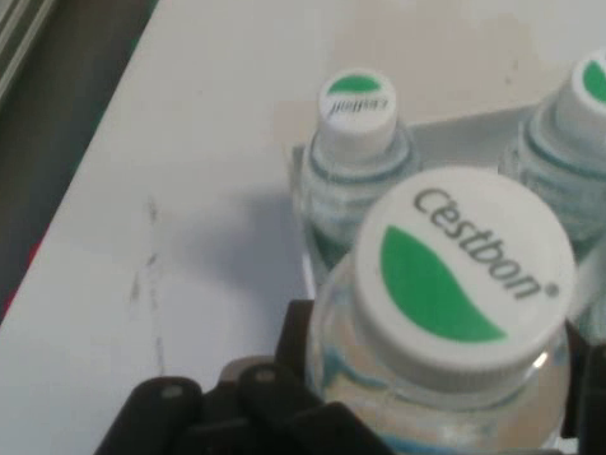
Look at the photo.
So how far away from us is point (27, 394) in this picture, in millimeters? 466 millimeters or so.
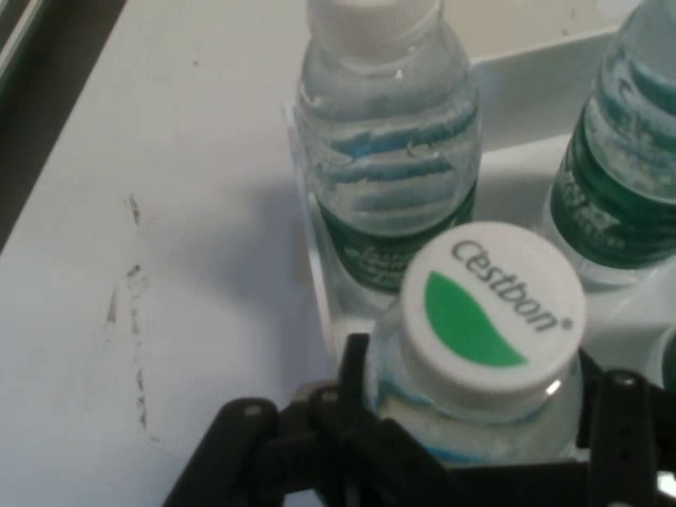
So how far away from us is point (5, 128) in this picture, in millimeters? 373 millimeters or so.
